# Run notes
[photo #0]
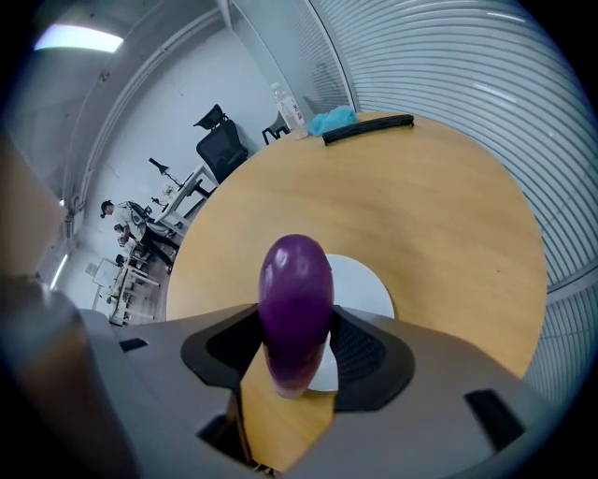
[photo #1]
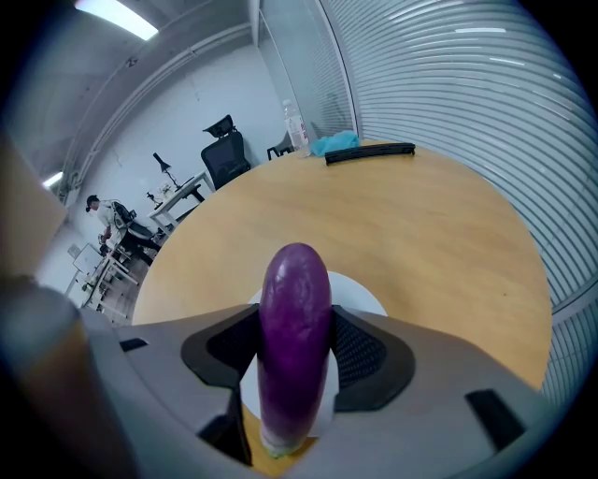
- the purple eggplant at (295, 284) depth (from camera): 8.0 centimeters
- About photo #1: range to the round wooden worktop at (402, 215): 18.9 centimeters
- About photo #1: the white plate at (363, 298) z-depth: 12.2 centimeters
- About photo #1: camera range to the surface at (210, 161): 125.1 centimeters
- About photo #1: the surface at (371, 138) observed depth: 62.5 centimeters
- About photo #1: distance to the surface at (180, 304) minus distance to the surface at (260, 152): -231.0 centimeters
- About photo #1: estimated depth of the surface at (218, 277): 21.3 centimeters
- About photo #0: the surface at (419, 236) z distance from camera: 15.7 centimeters
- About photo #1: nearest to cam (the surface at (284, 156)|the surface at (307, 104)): the surface at (284, 156)
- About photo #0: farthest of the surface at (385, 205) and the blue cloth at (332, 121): the blue cloth at (332, 121)
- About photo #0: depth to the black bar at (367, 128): 32.6 centimeters
